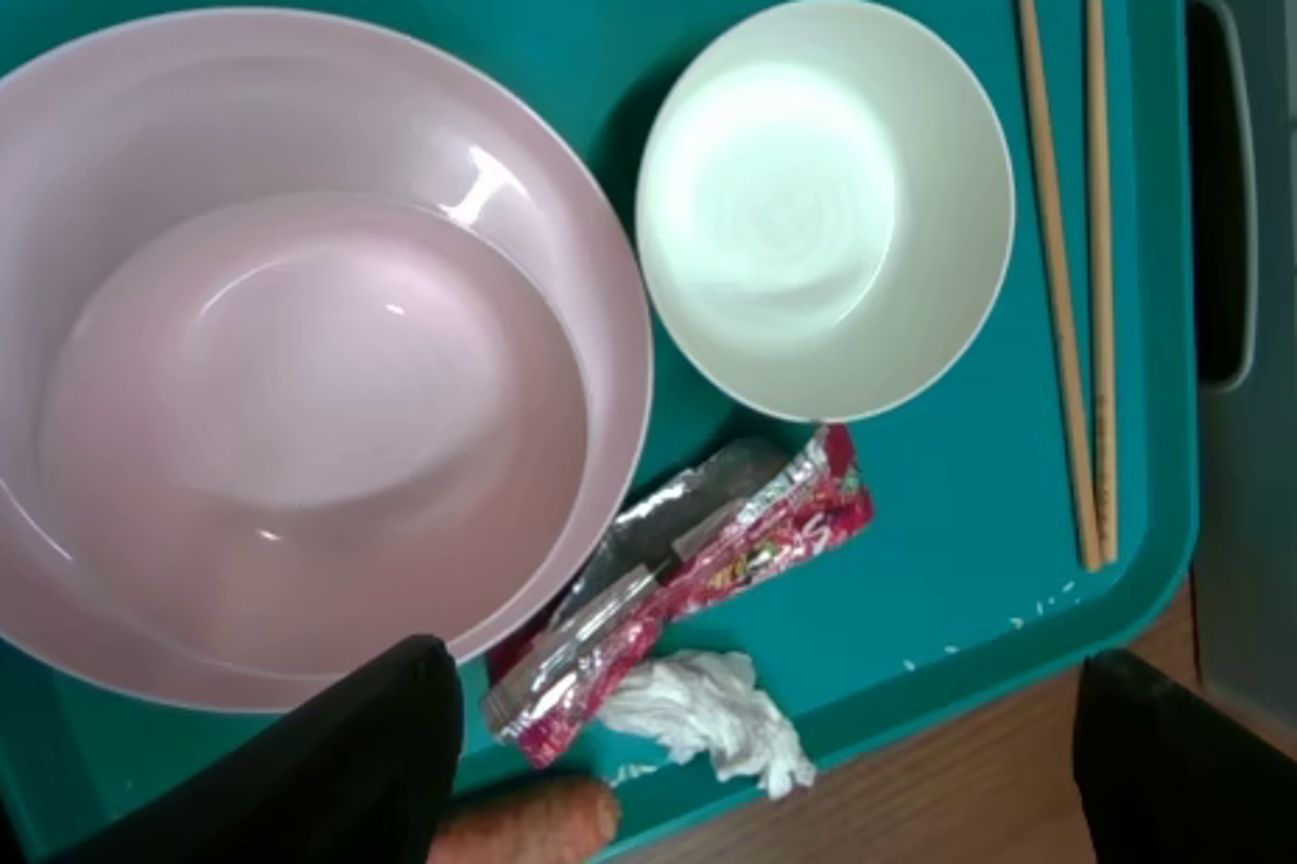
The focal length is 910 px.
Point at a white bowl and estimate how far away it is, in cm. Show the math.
Pixel: (828, 205)
Edge pixels: (638, 209), (1013, 209)
Span in pixels = 1013 − 638 = 375 px
Real span ≈ 11.5 cm
Distance = focal length × real span ÷ span in pixels = 910 × 11.5 ÷ 375 = 27.9 cm
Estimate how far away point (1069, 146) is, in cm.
34.3
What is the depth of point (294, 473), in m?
0.25
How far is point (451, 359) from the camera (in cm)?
26.0
